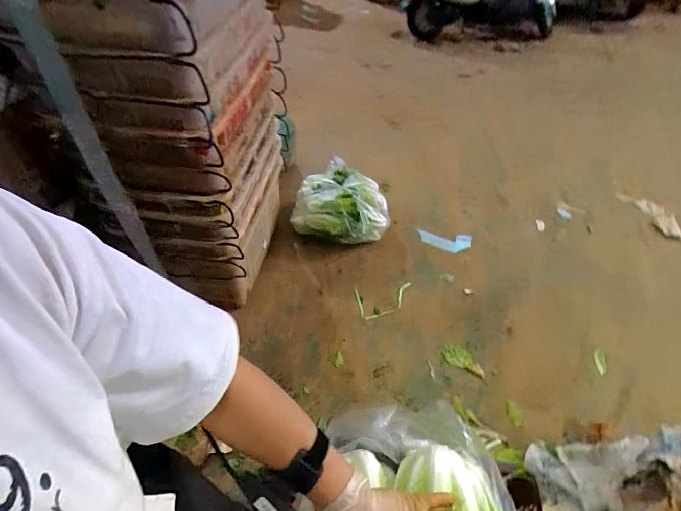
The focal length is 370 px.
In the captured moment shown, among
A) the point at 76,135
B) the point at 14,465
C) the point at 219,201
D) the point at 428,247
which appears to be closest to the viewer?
the point at 14,465

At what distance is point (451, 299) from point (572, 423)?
60.1cm

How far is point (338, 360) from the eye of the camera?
1.39 m

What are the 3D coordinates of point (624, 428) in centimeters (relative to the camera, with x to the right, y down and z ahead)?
(94.0, 57.4, 123.2)

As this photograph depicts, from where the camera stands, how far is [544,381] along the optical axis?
1372 mm

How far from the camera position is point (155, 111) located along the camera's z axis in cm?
83.7

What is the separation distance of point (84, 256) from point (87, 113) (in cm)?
79.2

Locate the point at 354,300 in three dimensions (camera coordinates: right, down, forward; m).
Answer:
(0.059, 0.186, 1.527)

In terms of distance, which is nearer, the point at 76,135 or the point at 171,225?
the point at 76,135

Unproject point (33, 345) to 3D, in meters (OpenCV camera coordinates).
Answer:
(-0.151, 0.045, 0.184)

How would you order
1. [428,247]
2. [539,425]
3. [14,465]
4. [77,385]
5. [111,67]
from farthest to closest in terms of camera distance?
[428,247] > [539,425] > [111,67] > [77,385] > [14,465]

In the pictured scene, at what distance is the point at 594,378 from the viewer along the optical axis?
1.35 meters

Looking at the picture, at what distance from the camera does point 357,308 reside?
151.2cm

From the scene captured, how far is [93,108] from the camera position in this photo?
2.804ft

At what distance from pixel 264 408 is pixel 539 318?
1.45 m

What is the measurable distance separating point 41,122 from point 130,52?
0.38m

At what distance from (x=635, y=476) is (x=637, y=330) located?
781 millimetres

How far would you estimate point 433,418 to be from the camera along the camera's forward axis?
1.867ft

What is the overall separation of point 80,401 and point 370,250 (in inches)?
59.40

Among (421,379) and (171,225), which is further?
(421,379)

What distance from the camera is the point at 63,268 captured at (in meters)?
0.20

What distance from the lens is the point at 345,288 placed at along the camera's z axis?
156.1cm
